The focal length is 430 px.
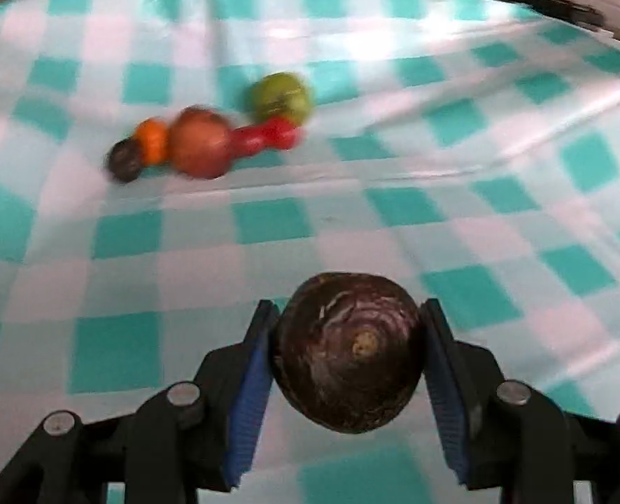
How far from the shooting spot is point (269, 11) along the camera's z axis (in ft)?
1.484

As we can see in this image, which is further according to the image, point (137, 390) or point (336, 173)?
point (336, 173)

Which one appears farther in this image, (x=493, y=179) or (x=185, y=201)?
(x=493, y=179)

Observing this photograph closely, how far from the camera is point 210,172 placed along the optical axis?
14.42 inches

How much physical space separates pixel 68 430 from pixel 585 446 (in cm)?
10.0

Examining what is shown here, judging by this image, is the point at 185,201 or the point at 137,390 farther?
the point at 185,201

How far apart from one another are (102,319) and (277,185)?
0.637 ft

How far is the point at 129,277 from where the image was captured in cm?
27.7

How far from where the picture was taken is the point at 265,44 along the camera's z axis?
46.0 cm

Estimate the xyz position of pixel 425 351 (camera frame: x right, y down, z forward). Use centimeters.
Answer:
(3.0, 2.6, 10.8)

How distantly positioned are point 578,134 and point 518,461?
433 millimetres

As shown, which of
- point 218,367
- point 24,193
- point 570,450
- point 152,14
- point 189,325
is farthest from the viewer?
point 152,14

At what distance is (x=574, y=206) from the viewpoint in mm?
370

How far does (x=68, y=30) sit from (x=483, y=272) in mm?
495

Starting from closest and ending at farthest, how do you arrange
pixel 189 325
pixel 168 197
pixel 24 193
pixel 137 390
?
pixel 137 390 → pixel 189 325 → pixel 24 193 → pixel 168 197

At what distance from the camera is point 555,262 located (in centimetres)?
30.9

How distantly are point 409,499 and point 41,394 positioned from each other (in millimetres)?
197

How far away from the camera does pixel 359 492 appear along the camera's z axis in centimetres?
17.5

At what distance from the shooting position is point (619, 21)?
2.627 ft

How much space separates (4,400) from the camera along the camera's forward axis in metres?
0.189

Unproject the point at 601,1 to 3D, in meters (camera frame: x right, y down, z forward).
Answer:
(0.779, -0.661, 0.816)

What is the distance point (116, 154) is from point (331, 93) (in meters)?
0.266

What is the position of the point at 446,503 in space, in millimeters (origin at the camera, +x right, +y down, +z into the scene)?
(59, 119, 169)
